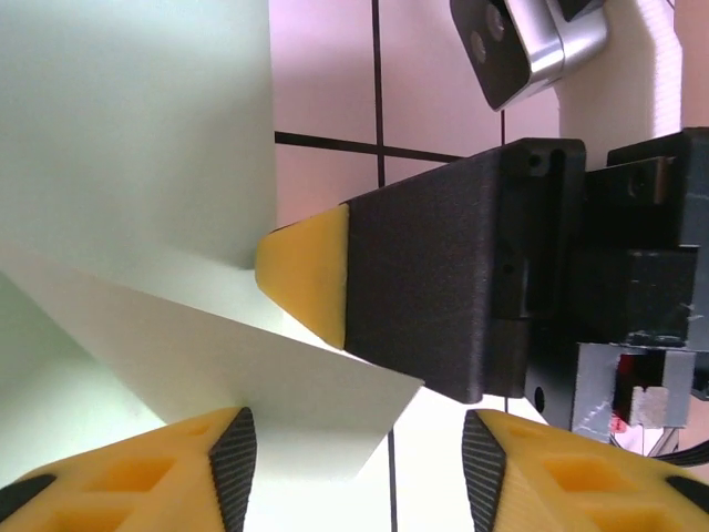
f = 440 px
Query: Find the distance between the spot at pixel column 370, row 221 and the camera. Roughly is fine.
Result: Roughly 10 centimeters from the viewpoint.
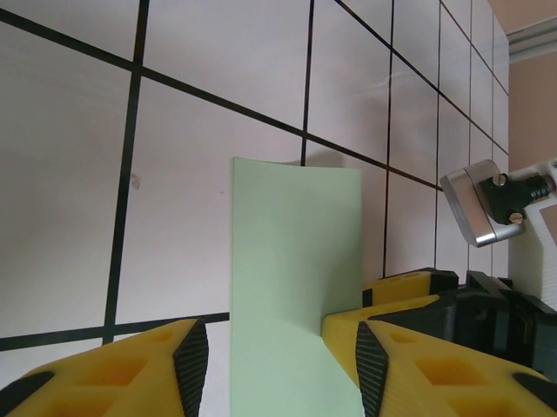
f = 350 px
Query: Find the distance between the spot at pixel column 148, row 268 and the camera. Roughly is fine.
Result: Roughly 14 centimeters from the viewpoint.
